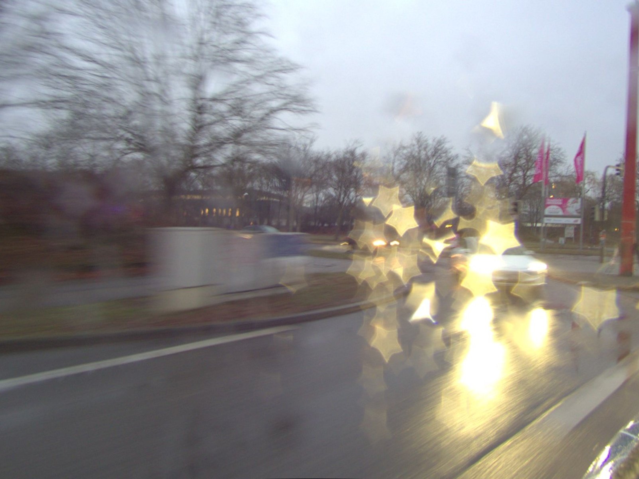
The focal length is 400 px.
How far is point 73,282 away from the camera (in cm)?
951

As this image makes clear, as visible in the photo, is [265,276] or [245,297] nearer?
[245,297]

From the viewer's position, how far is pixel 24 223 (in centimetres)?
1077

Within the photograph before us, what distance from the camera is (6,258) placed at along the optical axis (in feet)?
30.4

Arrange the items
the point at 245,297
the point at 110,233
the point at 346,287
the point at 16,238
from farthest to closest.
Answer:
the point at 110,233, the point at 16,238, the point at 346,287, the point at 245,297

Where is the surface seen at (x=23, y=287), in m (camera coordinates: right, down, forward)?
(-6.44, 1.00, 8.56)

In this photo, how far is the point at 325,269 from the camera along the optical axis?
565 inches

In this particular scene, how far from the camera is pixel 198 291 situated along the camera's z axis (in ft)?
22.5

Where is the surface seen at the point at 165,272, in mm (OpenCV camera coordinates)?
(-2588, 533, 6625)

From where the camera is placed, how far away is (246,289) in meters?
7.71

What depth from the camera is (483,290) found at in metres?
10.8

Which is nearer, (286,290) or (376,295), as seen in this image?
(286,290)

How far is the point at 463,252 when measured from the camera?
13.3 meters

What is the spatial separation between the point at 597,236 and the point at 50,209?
219 ft

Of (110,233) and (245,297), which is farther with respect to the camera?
(110,233)

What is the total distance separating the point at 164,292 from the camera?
21.8ft

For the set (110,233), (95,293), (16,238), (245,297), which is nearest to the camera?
(245,297)

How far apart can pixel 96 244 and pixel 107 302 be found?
476cm

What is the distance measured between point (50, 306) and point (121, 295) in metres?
1.49

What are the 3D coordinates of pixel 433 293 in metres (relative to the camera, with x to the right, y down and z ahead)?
(2.84, 1.30, 9.96)

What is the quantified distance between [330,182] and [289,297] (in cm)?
3670

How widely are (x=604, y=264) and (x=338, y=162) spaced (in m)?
26.6

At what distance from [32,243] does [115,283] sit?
2.97 metres
